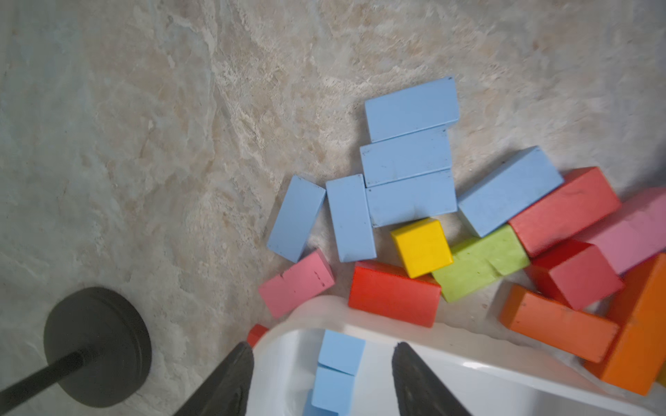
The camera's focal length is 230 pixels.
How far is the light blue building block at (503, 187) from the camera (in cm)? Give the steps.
Physical size ≈ 3.0 cm
Edge pixels: (493, 172), (521, 211)
Size in the image = √((521 - 493)² + (211 - 172)²) = 48 px
Depth = focal length · physical size / size in the image = 230 · 3.0 / 48 = 14.4 cm
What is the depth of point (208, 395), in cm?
6.5
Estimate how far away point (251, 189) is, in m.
0.194
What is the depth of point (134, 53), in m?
0.197
